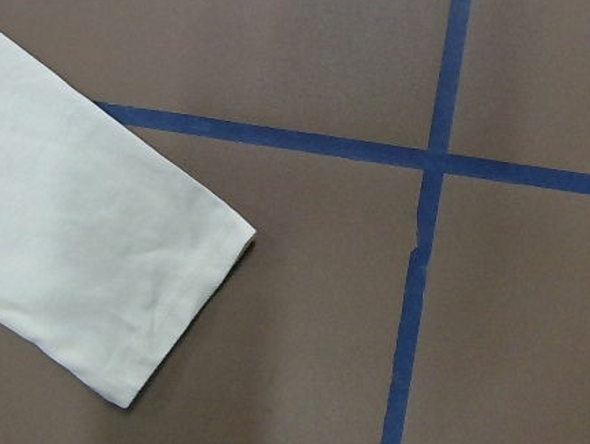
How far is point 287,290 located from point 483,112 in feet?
0.44

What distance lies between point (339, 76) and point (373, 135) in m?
0.04

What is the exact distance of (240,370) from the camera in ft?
1.09

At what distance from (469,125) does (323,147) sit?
0.243 feet

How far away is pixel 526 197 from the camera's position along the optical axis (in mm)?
323

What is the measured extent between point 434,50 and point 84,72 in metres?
0.18

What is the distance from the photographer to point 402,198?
32.4cm

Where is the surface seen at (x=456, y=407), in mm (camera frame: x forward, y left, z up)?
(329, -81, -93)

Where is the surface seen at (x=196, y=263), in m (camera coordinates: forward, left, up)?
(0.324, 0.050, -0.021)

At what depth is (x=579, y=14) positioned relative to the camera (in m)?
0.32

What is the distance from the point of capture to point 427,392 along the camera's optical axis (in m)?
0.33

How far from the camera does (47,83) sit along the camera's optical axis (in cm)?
32.4

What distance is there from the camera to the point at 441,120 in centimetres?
32.2

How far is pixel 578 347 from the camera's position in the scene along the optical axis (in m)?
0.33

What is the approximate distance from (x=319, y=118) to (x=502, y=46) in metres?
0.10

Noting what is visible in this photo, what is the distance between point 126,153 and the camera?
0.32 metres

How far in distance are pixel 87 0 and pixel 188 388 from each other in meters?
0.21

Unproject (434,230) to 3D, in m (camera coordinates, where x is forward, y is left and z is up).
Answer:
(0.325, -0.070, -0.004)
